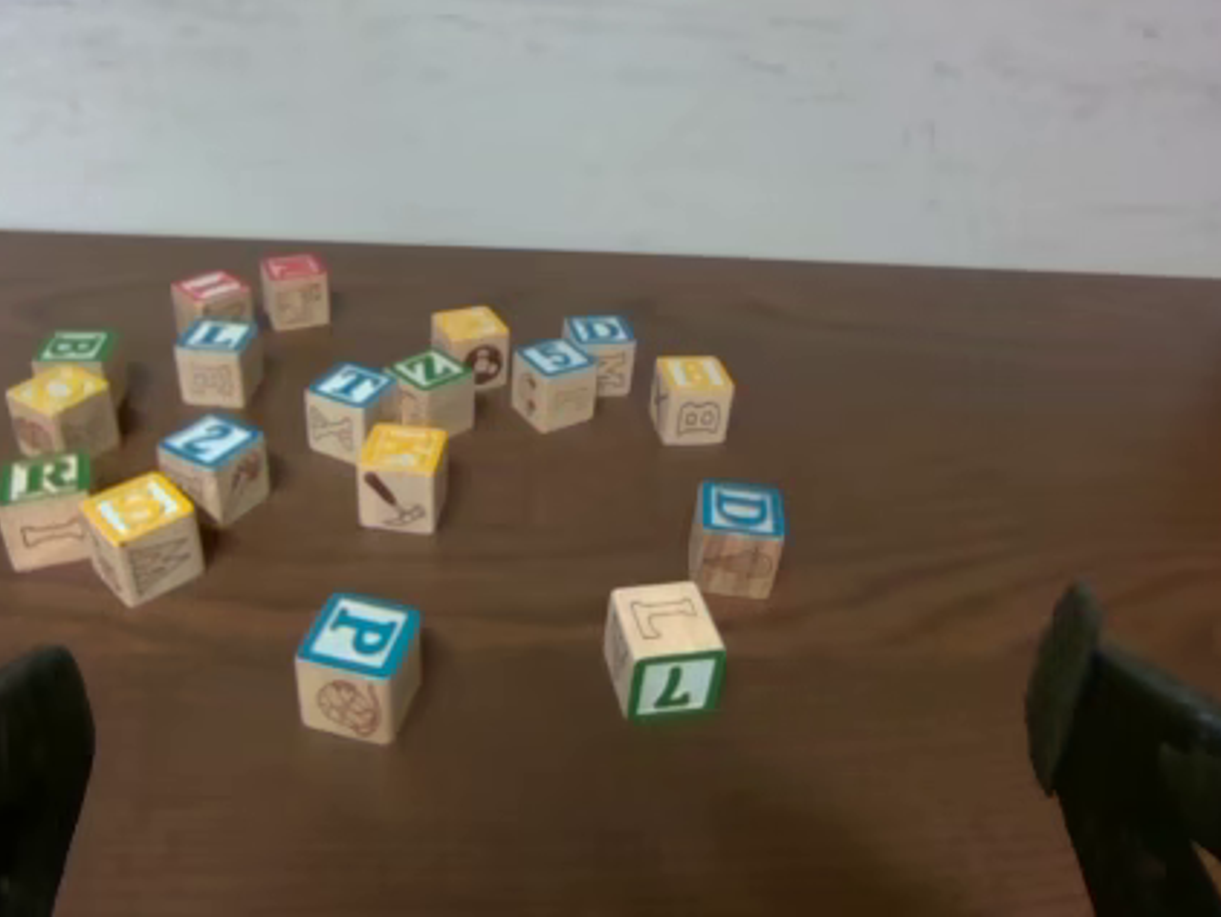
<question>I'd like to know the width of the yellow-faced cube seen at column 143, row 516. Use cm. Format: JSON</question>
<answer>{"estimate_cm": 3.7}</answer>
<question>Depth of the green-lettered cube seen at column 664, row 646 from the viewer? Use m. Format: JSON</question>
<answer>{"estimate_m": 0.286}</answer>
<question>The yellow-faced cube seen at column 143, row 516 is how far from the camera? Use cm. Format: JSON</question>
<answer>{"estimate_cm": 32.0}</answer>
